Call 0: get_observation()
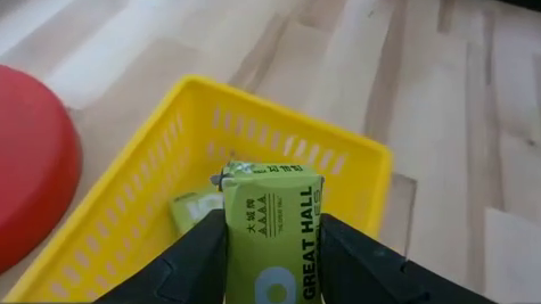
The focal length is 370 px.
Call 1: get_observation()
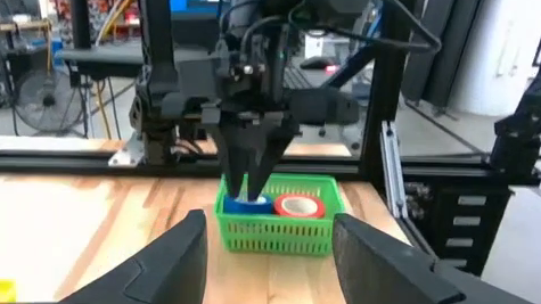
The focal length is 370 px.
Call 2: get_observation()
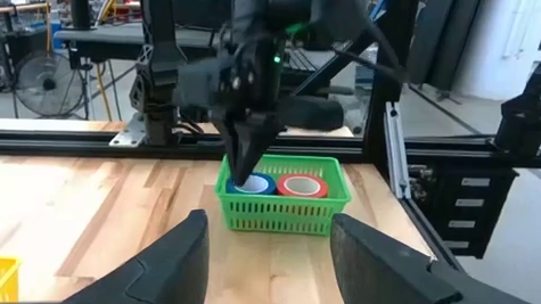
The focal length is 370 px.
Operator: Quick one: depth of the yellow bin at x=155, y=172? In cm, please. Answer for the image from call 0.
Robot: 19.0 centimetres
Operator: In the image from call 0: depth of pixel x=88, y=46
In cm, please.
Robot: 30.1 centimetres
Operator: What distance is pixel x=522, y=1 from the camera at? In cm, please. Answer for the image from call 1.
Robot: 346.0 centimetres
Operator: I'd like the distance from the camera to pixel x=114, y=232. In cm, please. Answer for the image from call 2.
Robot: 42.8 centimetres
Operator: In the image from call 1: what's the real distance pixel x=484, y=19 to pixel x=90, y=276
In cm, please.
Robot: 413.3 centimetres
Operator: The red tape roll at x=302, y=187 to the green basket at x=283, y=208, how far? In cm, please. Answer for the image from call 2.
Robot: 4.9 centimetres
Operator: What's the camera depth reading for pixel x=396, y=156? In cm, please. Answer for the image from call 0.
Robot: 27.0 centimetres
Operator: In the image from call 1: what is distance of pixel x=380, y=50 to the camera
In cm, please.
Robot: 55.6 centimetres
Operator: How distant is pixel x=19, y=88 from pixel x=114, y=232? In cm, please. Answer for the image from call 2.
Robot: 344.9 centimetres
